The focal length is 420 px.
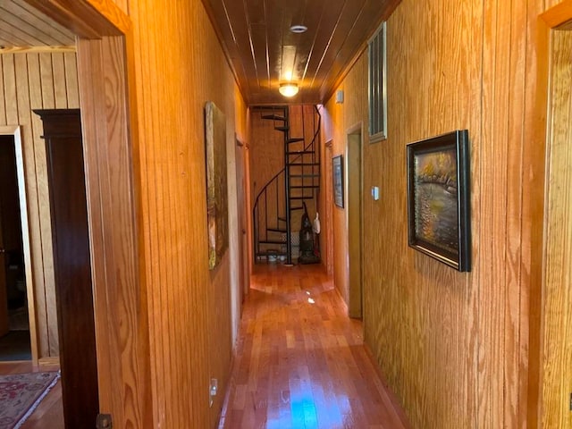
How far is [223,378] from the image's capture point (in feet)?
9.75

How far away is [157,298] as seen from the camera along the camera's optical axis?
1.43 m

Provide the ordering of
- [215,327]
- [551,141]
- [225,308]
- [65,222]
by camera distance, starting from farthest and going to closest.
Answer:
[225,308] → [215,327] → [65,222] → [551,141]

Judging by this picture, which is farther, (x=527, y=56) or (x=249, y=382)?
(x=249, y=382)

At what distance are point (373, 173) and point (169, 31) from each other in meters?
2.05

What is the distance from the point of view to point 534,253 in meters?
1.27

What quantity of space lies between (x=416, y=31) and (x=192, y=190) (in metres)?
1.44

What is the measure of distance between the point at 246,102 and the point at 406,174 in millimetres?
3783

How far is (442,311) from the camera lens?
6.54ft

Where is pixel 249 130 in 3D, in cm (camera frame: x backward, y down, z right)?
(-681, -136, -58)

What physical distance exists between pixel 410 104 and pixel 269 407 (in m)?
2.14

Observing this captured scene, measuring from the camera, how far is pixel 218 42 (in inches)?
119

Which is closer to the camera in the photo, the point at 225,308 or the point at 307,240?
the point at 225,308

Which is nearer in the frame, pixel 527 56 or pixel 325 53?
pixel 527 56

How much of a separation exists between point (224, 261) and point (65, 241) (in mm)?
1307

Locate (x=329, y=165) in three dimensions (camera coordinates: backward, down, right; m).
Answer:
(-6.16, -0.71, 0.63)

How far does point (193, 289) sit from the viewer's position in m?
2.03

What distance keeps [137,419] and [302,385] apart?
213 centimetres

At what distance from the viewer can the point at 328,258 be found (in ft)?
21.0

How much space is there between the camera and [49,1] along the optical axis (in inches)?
34.2

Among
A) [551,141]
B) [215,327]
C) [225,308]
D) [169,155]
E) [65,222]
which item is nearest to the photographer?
[551,141]

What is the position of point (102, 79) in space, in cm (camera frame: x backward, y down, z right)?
(-113, -36, -49)

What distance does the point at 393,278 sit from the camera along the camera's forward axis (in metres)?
2.80
